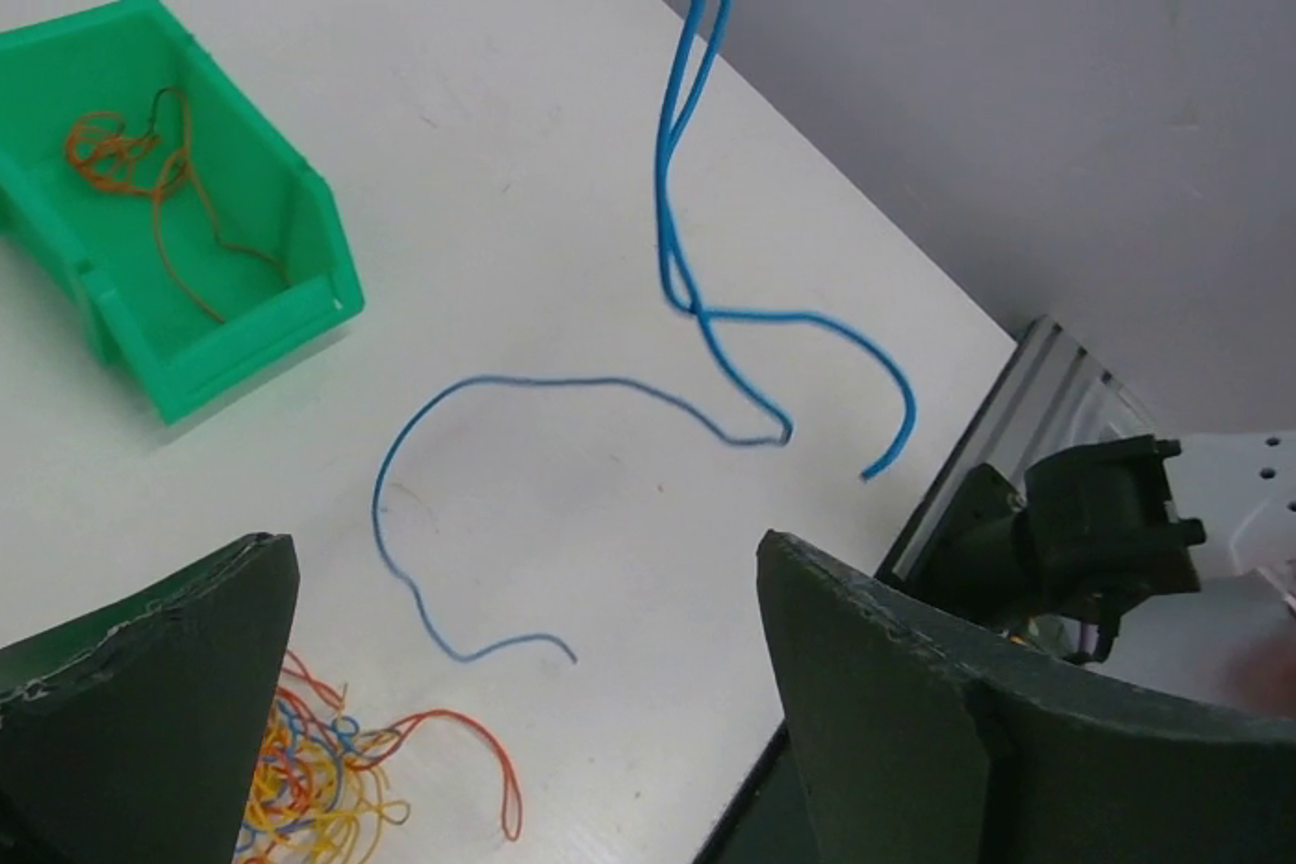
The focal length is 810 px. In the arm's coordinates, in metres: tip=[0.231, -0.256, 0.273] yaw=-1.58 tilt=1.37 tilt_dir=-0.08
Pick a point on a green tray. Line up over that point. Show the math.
Green tray: pixel (10, 84)
Where the gripper would land: (335, 735)
Gap right in the picture ~ -0.189 m
Gap up in the picture ~ 0.263 m
Picture right, in the arm's axes = (cos(yaw), sin(yaw)) = (cos(-1.58), sin(-1.58)) = (-0.009, -1.000)
Picture up, in the arm's axes = (-sin(yaw), cos(yaw)) = (1.000, -0.009)
Move = gap right * picture right + gap up * picture up = -0.189 * (-0.009, -1.000) + 0.263 * (1.000, -0.009) = (0.265, 0.187) m
New position = tip + move = (0.231, -0.256) + (0.265, 0.187) = (0.496, -0.069) m
Distance to move = sqrt(0.265**2 + 0.187**2) = 0.324 m
Lined up before the move (within 0.02 m)? 0.324 >= 0.02, so no
